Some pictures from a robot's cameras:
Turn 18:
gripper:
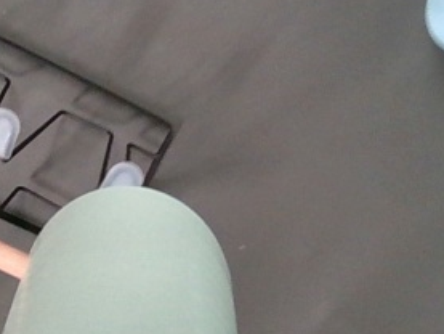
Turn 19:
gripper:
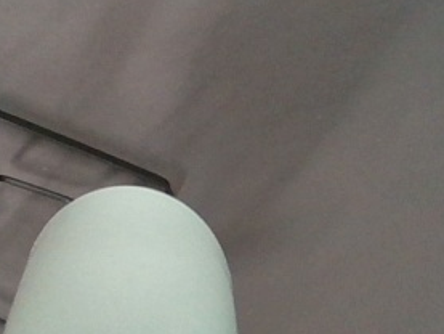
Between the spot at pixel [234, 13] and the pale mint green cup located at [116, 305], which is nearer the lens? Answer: The pale mint green cup located at [116, 305].
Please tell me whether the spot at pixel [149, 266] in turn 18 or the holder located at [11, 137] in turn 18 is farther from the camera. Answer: The holder located at [11, 137] in turn 18.
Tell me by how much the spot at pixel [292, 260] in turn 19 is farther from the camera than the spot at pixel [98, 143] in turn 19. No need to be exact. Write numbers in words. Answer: Five centimetres.
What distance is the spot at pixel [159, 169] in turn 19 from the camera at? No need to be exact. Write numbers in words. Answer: Thirty-two centimetres.
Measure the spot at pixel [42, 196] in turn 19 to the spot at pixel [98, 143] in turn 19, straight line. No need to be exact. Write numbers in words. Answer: Four centimetres.
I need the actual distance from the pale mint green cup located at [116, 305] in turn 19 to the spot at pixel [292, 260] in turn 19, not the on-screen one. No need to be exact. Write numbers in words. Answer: Twenty-two centimetres.
